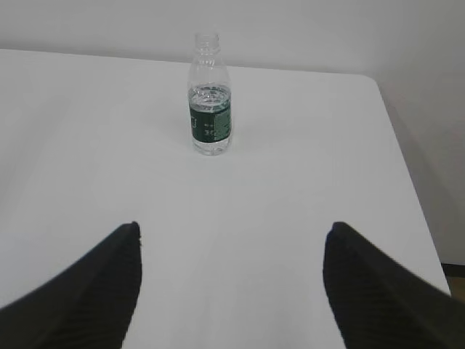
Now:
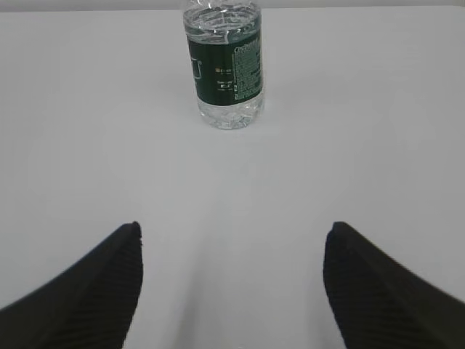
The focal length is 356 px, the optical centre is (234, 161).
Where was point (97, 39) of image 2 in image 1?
[119, 82]
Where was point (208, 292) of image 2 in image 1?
[198, 241]
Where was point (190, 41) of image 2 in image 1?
[191, 108]
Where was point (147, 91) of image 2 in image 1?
[158, 125]
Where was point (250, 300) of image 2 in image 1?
[217, 244]
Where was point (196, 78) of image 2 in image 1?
[193, 126]
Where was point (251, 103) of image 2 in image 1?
[224, 141]
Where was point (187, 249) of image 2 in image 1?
[187, 221]
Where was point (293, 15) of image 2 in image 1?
[256, 72]
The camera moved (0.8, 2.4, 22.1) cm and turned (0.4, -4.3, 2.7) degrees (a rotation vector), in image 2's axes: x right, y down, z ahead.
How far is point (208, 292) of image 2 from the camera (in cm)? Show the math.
Match in image 1: (198, 241)
Lens distortion: small
Without the rotation = (198, 241) rotated by (-0.4, 4.3, -2.7) degrees = (229, 244)
Shift in y = 244 - 292 = -48 px
Pixels from centre = 244 - 161 = 83 px
Depth = (focal length * move down - pixels from centre * move ahead) / shift = (356 * 2.4 - 83 * 22.1) / (-48) = (854.4 - 1834.3) / (-48) = -979.9 / (-48) = 20.4 cm
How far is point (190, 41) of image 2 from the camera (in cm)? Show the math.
Match in image 1: (191, 108)
Lens distortion: small
Without the rotation = (191, 108) rotated by (-0.4, 4.3, -2.7) degrees = (216, 112)
Shift in y = 112 - 41 = 71 px
Pixels from centre = 112 - 161 = -49 px
Depth = (focal length * move down - pixels from centre * move ahead) / shift = (356 * 2.4 - (-49) * 22.1) / 71 = (854.4 - (-1082.9)) / 71 = 1937.3 / 71 = 27.3 cm
